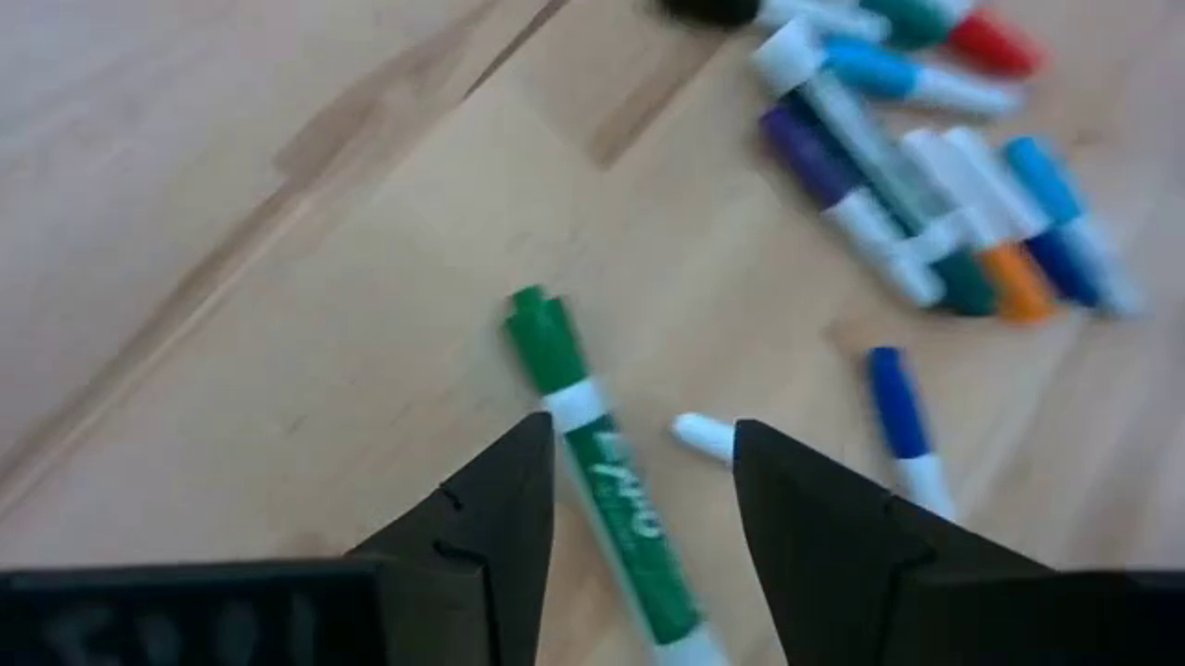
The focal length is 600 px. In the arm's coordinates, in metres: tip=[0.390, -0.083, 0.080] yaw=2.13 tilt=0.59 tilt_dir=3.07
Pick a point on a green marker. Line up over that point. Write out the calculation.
Green marker: pixel (626, 526)
Spot straight below the gripper: (568, 434)
Error right in the picture ≈ 0.016 m
Error up in the picture ≈ -0.024 m
Picture right, in the arm's axes = (cos(yaw), sin(yaw)) = (cos(2.13), sin(2.13)) = (-0.531, 0.848)
Picture up, in the arm's axes = (-sin(yaw), cos(yaw)) = (-0.848, -0.531)
Move = error right × picture right + error up × picture up = 0.016 × (-0.531, 0.848) + (-0.024) × (-0.848, -0.531) = (0.012, 0.026) m
Target = tip + move = (0.390, -0.083) + (0.012, 0.026) = (0.402, -0.057) m
Length of the move = √(0.012² + 0.026²) = 0.029 m
Lined up to begin with (within 0.02 m)? 0.029 ≥ 0.02, so no
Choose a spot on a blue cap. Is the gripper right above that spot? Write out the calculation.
Blue cap: pixel (1039, 169)
Spot straight below the gripper: (568, 434)
Error right in the picture ≈ 0.179 m
Error up in the picture ≈ 0.094 m
Picture right, in the arm's axes = (cos(yaw), sin(yaw)) = (cos(2.13), sin(2.13)) = (-0.531, 0.848)
Picture up, in the arm's axes = (-sin(yaw), cos(yaw)) = (-0.848, -0.531)
Move = error right × picture right + error up × picture up = 0.179 × (-0.531, 0.848) + 0.094 × (-0.848, -0.531) = (-0.175, 0.102) m
Target = tip + move = (0.390, -0.083) + (-0.175, 0.102) = (0.215, 0.019) m
Length of the move = √((-0.175)² + 0.102²) = 0.203 m
Lined up (within 0.02 m)? 0.203 ≥ 0.02, so no
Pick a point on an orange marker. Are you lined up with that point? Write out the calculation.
Orange marker: pixel (1026, 296)
Spot straight below the gripper: (568, 434)
Error right in the picture ≈ 0.172 m
Error up in the picture ≈ 0.047 m
Picture right, in the arm's axes = (cos(yaw), sin(yaw)) = (cos(2.13), sin(2.13)) = (-0.531, 0.848)
Picture up, in the arm's axes = (-sin(yaw), cos(yaw)) = (-0.848, -0.531)
Move = error right × picture right + error up × picture up = 0.172 × (-0.531, 0.848) + 0.047 × (-0.848, -0.531) = (-0.131, 0.121) m
Target = tip + move = (0.390, -0.083) + (-0.131, 0.121) = (0.259, 0.038) m
Length of the move = √((-0.131)² + 0.121²) = 0.178 m
Lined up (within 0.02 m)? 0.178 ≥ 0.02, so no
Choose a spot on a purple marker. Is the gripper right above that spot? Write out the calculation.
Purple marker: pixel (828, 176)
Spot straight below the gripper: (568, 434)
Error right in the picture ≈ 0.085 m
Error up in the picture ≈ 0.080 m
Picture right, in the arm's axes = (cos(yaw), sin(yaw)) = (cos(2.13), sin(2.13)) = (-0.531, 0.848)
Picture up, in the arm's axes = (-sin(yaw), cos(yaw)) = (-0.848, -0.531)
Move = error right × picture right + error up × picture up = 0.085 × (-0.531, 0.848) + 0.080 × (-0.848, -0.531) = (-0.113, 0.030) m
Target = tip + move = (0.390, -0.083) + (-0.113, 0.030) = (0.277, -0.053) m
Length of the move = √((-0.113)² + 0.030²) = 0.117 m
Lined up (within 0.02 m)? 0.117 ≥ 0.02, so no
